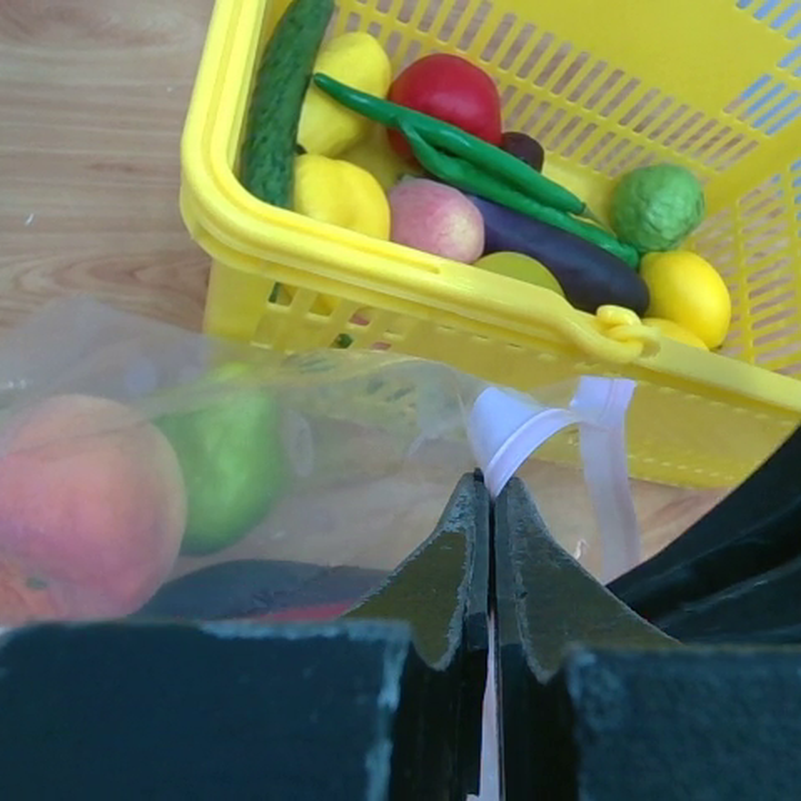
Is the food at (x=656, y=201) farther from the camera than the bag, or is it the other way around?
The food

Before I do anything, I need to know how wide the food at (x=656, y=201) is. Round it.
0.07 m

